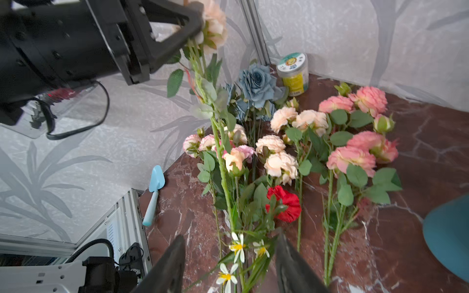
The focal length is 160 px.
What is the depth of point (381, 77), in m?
0.405
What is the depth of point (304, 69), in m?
0.460
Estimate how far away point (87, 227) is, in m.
0.632
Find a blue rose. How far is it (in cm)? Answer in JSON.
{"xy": [256, 80], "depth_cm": 41.2}
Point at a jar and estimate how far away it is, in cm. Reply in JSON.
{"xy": [292, 66], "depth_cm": 46.0}
